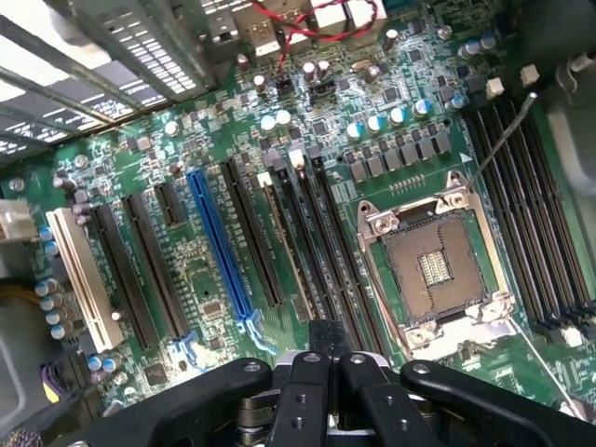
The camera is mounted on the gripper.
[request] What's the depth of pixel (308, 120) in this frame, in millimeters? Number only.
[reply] 215
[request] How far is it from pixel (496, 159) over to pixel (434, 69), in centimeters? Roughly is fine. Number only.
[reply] 6
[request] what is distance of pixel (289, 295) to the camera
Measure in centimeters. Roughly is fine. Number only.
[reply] 22
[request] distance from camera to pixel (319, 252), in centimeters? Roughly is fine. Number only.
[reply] 22
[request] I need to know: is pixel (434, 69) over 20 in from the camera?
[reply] no
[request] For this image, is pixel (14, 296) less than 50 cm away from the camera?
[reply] yes
